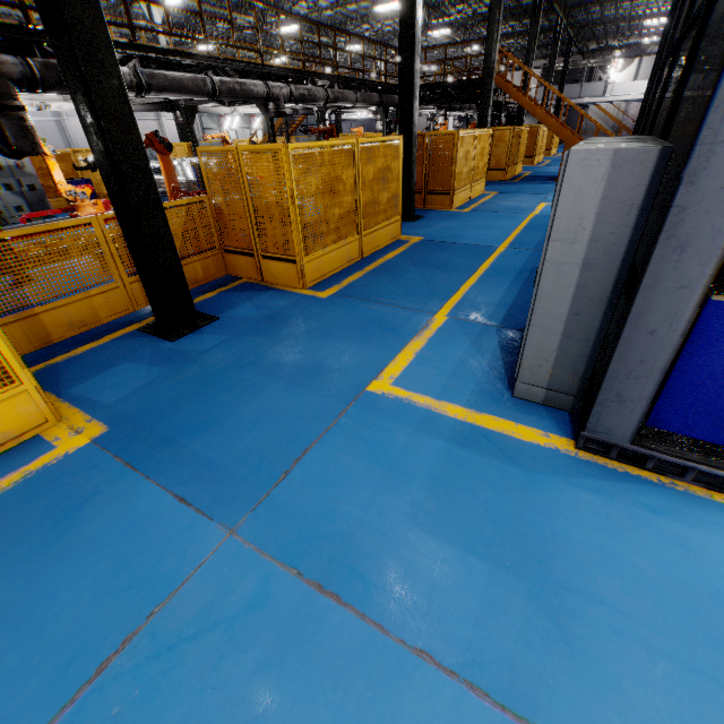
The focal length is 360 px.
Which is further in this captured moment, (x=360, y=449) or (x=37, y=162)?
(x=37, y=162)

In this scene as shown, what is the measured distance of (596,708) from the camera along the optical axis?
67.8 inches

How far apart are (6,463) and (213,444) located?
5.95ft

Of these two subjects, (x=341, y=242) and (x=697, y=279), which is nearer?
(x=697, y=279)

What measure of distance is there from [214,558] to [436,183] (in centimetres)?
1262

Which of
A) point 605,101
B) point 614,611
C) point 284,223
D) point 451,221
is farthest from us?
point 605,101

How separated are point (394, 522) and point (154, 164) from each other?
38.5 feet

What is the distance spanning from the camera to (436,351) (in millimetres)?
4535

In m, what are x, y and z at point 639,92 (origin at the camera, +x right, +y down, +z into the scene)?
(25.53, -24.80, 33.28)

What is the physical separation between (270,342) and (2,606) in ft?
11.0

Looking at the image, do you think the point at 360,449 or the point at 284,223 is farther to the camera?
the point at 284,223

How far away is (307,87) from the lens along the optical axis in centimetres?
1198

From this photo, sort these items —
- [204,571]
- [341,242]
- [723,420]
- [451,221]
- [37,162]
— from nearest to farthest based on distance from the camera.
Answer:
[204,571]
[723,420]
[341,242]
[451,221]
[37,162]

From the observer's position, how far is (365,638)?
6.56ft

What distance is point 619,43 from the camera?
128 ft

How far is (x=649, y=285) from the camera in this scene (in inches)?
89.8

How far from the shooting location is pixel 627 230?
102 inches

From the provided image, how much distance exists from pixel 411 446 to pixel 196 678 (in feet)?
6.74

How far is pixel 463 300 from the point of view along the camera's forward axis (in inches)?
229

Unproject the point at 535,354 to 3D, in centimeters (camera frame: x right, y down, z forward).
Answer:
(162, -7, 337)

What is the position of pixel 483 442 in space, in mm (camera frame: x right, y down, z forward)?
(1073, 714, 3195)

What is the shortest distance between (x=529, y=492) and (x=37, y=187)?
19.1 meters

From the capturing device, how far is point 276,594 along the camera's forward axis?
2.21 meters
